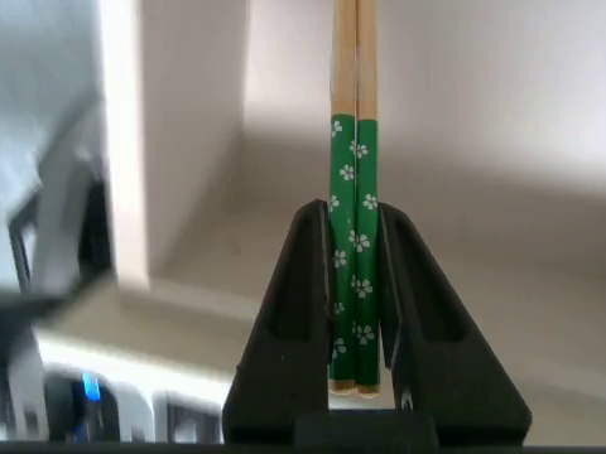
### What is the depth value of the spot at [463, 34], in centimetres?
26.7 cm

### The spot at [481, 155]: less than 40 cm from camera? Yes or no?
yes

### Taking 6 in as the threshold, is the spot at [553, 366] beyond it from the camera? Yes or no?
yes

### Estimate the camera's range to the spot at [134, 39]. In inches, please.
8.1 in

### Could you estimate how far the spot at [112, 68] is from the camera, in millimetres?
211 mm

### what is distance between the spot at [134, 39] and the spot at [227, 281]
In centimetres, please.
13.9 cm

